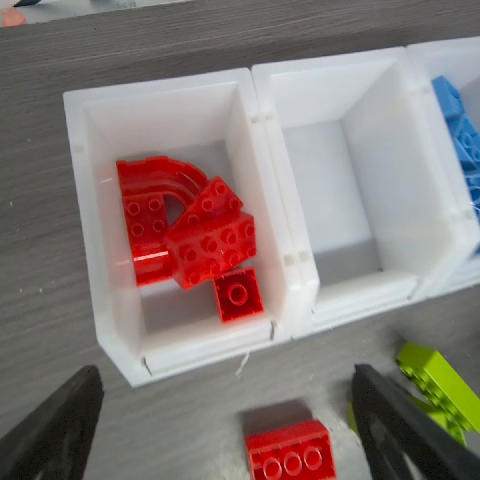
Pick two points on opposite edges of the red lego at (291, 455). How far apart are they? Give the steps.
Physical size ≈ 6.4 cm
Opposite edges: (249, 463), (331, 448)
Size in the image = sqrt((331 - 249)^2 + (463 - 448)^2) = 83 px
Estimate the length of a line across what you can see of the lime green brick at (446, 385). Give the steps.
Physical size ≈ 3.4 cm
Opposite edges: (429, 401), (458, 375)
Size in the image = sqrt((458 - 429)^2 + (401 - 375)^2) = 39 px
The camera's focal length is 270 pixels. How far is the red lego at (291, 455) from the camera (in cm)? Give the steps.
Depth = focal length * physical size / size in the image = 270 * 6.4 / 83 = 20.8 cm
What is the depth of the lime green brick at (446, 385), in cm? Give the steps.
Depth = focal length * physical size / size in the image = 270 * 3.4 / 39 = 23.5 cm
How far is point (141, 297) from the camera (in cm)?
22.4
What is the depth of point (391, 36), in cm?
29.9
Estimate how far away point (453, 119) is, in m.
0.233
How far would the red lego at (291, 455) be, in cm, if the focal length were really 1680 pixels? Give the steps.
Depth = focal length * physical size / size in the image = 1680 * 6.4 / 83 = 129.5 cm
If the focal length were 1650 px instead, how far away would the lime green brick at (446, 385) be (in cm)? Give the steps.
Depth = focal length * physical size / size in the image = 1650 * 3.4 / 39 = 143.8 cm
